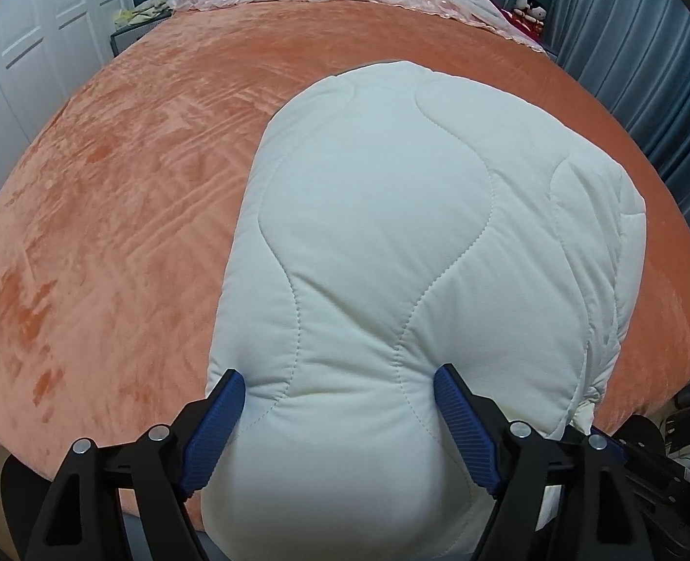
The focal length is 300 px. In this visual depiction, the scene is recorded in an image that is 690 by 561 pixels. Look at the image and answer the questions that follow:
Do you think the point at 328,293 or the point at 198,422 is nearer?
the point at 198,422

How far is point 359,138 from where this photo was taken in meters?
0.139

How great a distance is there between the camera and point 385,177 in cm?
12.8

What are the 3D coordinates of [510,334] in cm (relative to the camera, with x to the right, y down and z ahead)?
(7.1, 2.3, 11.3)

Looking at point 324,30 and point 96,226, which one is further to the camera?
point 324,30

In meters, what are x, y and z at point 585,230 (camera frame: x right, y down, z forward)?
(0.128, -0.028, 0.121)

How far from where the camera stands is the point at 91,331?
18.0cm

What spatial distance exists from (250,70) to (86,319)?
0.448 meters

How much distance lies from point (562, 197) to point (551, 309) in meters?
0.062

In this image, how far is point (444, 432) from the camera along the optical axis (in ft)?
0.329

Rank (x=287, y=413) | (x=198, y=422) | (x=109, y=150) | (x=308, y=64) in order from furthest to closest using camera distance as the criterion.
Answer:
(x=308, y=64), (x=109, y=150), (x=287, y=413), (x=198, y=422)

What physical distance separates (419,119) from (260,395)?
0.155 metres

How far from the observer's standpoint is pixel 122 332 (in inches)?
7.30

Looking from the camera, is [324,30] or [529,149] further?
[324,30]

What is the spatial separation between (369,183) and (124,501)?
26.4cm

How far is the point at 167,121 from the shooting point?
321mm

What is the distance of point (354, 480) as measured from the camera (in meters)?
0.093

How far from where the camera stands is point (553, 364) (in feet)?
0.364

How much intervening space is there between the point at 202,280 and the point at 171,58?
0.624 meters

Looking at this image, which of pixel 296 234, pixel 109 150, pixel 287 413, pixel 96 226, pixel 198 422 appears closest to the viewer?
pixel 198 422

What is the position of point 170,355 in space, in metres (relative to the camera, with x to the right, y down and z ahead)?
(-0.124, 0.053, 0.184)

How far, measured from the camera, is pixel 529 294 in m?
0.115

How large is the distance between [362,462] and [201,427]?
5.8cm
